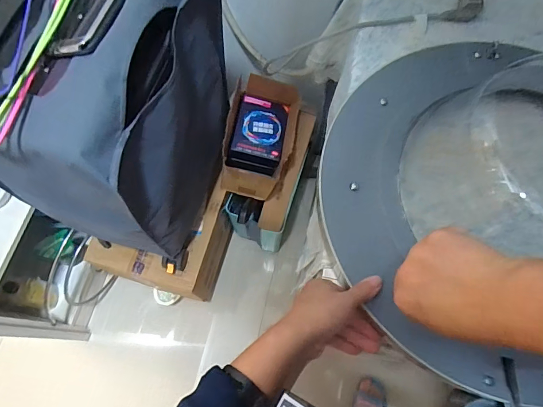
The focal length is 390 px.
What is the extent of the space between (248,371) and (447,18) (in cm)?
58.7

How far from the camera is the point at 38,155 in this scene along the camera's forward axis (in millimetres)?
468

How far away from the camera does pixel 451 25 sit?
23.79 inches

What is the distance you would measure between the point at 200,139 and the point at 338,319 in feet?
1.747

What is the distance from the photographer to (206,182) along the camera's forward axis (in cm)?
90.8

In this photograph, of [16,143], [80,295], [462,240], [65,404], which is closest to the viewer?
[462,240]

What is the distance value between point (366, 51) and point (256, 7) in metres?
0.408

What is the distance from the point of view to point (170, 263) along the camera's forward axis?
920mm

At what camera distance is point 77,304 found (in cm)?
115.2

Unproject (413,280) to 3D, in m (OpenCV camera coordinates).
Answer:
(0.107, 0.058, 0.293)

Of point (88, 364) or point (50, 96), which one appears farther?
point (88, 364)

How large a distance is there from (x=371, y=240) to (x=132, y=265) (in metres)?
0.692

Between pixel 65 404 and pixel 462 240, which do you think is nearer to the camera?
pixel 462 240

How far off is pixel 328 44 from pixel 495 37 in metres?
0.301

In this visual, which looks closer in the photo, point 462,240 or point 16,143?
point 462,240

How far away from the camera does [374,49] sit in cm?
59.3

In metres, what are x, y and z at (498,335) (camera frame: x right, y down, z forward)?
(0.143, 0.083, 0.245)

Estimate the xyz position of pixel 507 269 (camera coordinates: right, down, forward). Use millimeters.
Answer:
(152, 42, 251)

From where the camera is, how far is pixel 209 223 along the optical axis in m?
1.015

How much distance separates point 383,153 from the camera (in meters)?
0.486

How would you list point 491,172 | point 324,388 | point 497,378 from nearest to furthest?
point 497,378 → point 491,172 → point 324,388

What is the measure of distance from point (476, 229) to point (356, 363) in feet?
3.947

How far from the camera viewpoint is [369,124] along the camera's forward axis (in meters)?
0.500
